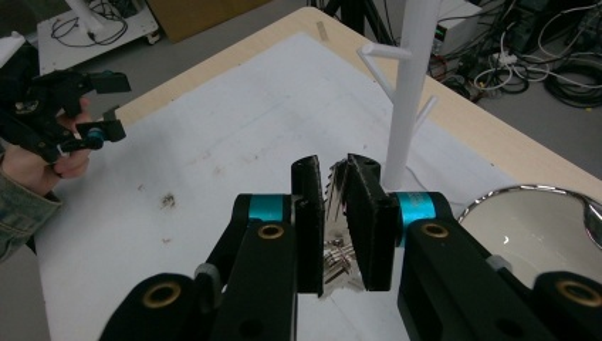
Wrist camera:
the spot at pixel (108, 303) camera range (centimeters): 33.8
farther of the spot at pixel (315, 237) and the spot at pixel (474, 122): spot at pixel (474, 122)
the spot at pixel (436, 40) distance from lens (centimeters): 135.3
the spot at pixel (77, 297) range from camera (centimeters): 34.7
